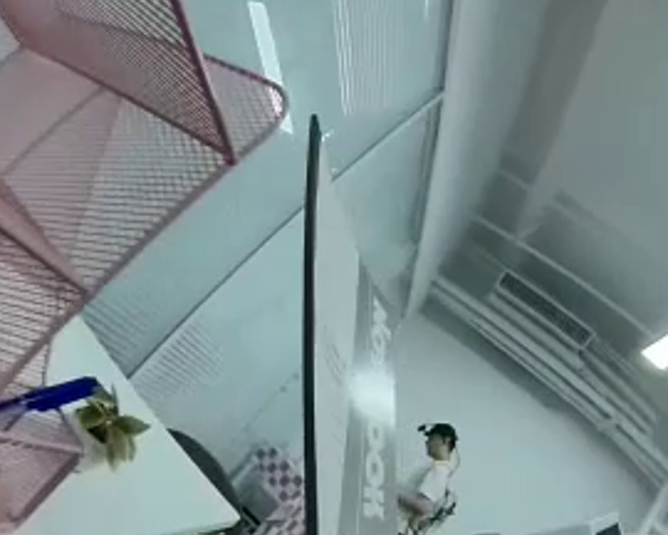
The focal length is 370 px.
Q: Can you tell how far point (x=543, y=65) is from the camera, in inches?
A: 81.1in or so.
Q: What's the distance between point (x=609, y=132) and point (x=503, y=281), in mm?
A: 1383mm or so.
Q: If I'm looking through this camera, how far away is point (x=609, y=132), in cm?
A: 200.4cm, roughly.
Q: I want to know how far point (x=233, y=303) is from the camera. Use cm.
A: Roughly 125.3cm from the viewpoint.
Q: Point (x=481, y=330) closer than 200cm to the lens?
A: no
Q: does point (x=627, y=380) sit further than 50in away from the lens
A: yes
